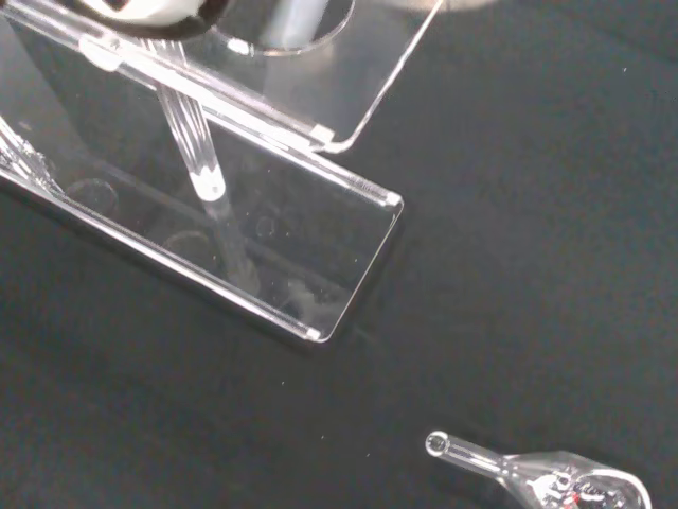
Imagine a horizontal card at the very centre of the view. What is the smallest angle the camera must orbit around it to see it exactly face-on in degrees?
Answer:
21°
